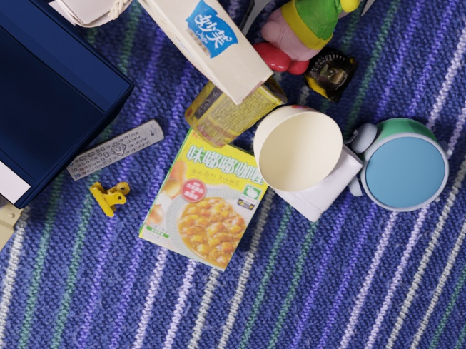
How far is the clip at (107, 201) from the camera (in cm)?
88.9
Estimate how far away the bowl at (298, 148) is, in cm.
86.7
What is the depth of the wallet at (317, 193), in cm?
91.6
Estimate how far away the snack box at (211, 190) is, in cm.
90.0
